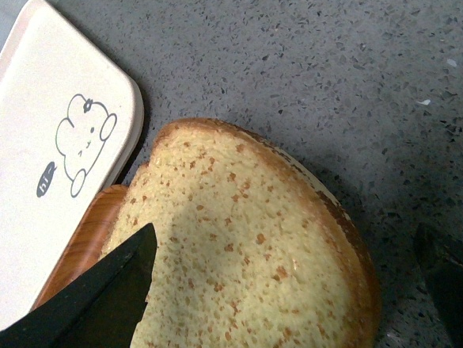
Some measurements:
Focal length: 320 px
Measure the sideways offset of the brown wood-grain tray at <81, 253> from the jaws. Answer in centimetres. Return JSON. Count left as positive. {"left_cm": 11.4}
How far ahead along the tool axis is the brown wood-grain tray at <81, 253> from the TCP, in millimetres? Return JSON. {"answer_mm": 62}
